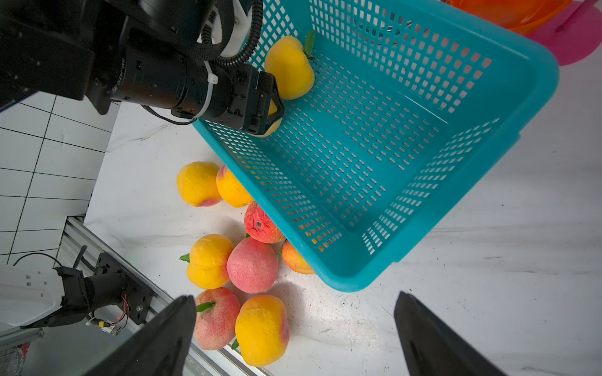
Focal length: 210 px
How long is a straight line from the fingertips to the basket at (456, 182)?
~17.1 cm

